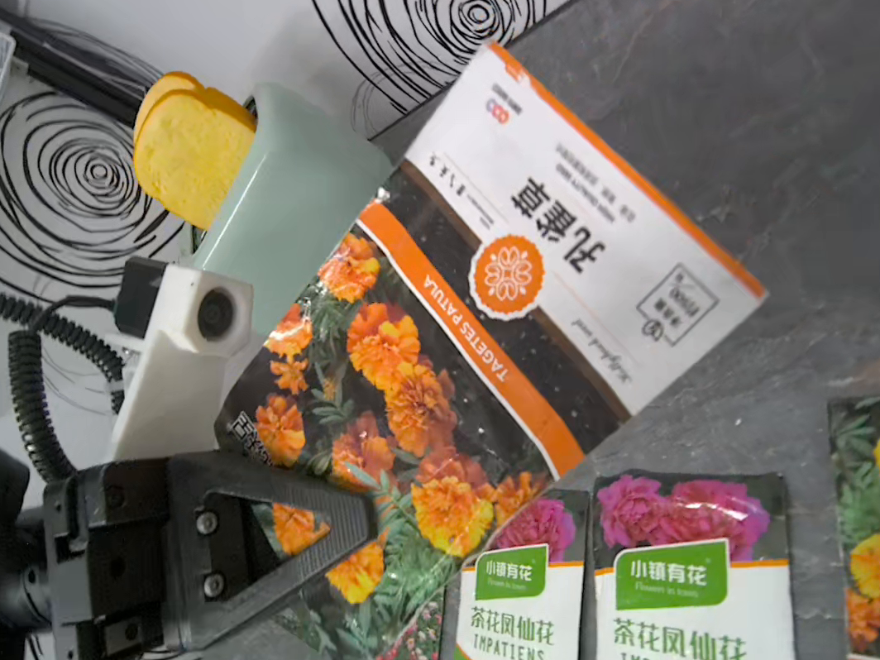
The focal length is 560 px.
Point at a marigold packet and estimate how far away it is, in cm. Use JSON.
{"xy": [518, 294], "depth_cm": 16.8}
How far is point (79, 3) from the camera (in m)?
0.645
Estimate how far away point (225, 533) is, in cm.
20.8
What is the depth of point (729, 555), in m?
0.281
